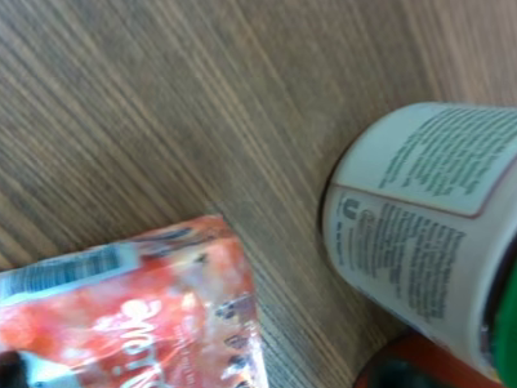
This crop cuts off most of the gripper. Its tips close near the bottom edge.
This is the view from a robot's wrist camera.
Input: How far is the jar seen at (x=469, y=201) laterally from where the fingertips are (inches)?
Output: right by 2
